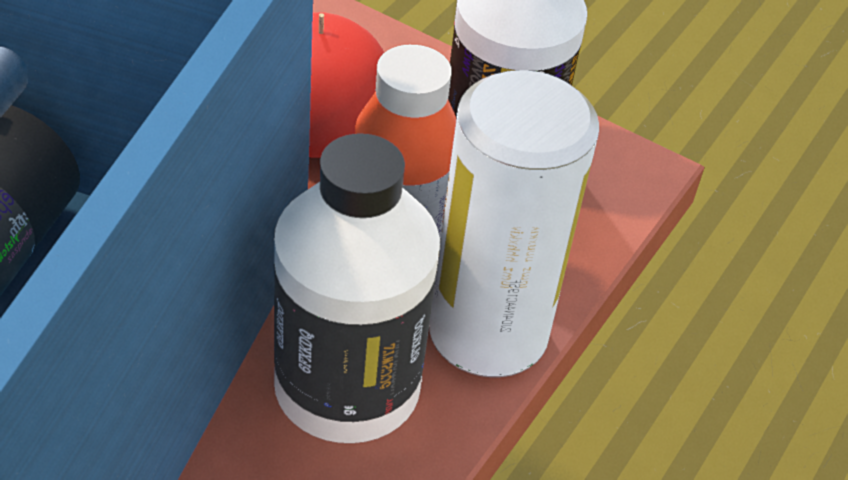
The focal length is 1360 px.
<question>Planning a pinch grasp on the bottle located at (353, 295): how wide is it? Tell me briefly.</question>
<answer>The span of the bottle located at (353, 295) from edge to edge is 6 cm.</answer>
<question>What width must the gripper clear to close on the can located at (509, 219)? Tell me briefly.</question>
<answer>A gripper closing on the can located at (509, 219) needs an opening of about 5 cm.</answer>
